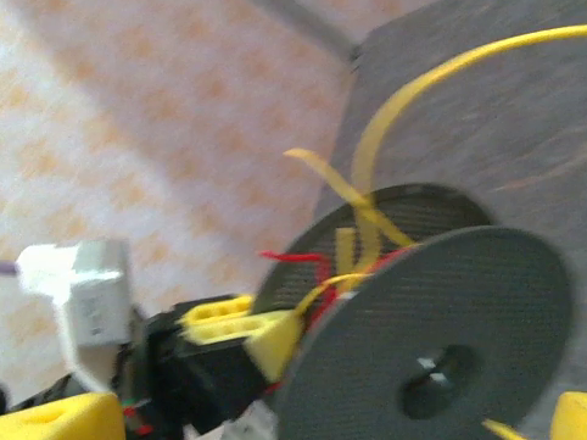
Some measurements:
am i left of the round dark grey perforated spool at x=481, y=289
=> Yes.
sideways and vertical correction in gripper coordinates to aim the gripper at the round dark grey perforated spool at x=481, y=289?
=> It's 7.4 centimetres right and 5.9 centimetres down in the gripper's frame.
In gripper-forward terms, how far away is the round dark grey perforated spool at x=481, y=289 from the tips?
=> About 14.0 centimetres, forward only.
